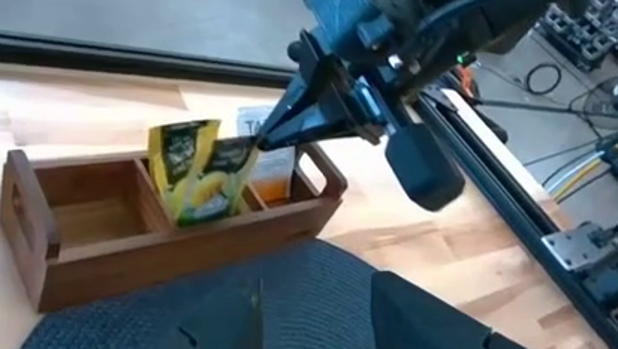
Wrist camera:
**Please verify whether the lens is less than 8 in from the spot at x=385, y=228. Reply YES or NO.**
NO.

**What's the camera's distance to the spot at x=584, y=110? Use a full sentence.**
From where the picture was taken, the spot at x=584, y=110 is about 178.7 in away.

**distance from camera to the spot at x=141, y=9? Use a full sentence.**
Relative to the camera, the spot at x=141, y=9 sits at a depth of 89.0 in.

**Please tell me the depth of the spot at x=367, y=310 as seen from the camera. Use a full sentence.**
The depth of the spot at x=367, y=310 is 16.1 in.

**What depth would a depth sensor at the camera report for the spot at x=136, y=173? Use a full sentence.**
Relative to the camera, the spot at x=136, y=173 sits at a depth of 13.1 in.

